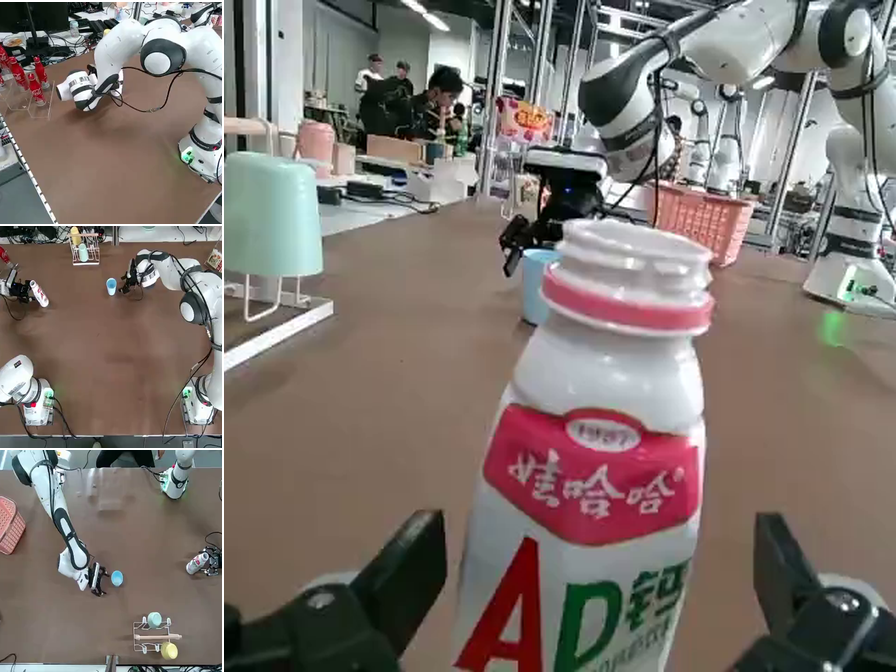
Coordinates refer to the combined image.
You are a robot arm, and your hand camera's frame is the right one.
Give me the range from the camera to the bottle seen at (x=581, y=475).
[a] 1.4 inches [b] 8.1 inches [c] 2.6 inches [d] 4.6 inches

[d] 4.6 inches

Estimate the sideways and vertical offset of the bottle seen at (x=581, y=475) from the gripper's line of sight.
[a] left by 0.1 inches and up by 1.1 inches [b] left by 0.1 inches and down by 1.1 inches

[a] left by 0.1 inches and up by 1.1 inches

